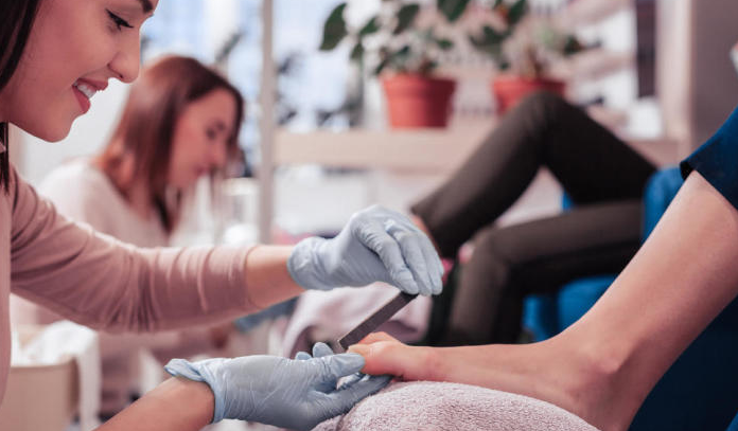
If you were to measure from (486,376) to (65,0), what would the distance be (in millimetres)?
506

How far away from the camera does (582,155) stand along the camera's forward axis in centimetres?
174

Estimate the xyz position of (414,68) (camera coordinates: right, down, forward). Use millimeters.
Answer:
(115, -377, 2286)

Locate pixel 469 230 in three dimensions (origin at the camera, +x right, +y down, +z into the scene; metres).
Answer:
(0.18, 0.03, 1.59)

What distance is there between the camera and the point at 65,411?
121 cm

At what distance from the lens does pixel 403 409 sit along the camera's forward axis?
67 cm

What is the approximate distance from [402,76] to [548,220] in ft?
2.42

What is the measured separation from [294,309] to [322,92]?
1.41 m

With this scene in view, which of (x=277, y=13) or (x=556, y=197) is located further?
(x=556, y=197)

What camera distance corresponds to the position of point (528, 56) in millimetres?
2320

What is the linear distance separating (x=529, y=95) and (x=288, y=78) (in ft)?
4.24

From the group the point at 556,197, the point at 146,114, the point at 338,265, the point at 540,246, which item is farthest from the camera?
the point at 556,197

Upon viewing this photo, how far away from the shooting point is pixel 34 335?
54.1 inches

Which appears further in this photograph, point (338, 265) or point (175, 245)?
point (175, 245)

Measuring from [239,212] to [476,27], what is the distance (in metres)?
1.09

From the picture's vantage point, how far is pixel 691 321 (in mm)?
840

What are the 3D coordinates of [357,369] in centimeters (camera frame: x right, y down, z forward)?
(-1, 14, 81)

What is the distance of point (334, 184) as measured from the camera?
341cm

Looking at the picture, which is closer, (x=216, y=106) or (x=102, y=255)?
(x=102, y=255)

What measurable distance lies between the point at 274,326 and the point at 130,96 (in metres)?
0.65

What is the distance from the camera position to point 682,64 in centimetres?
229

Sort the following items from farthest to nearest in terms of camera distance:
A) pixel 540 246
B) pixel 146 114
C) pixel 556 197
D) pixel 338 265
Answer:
1. pixel 556 197
2. pixel 146 114
3. pixel 540 246
4. pixel 338 265

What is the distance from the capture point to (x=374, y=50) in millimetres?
2273
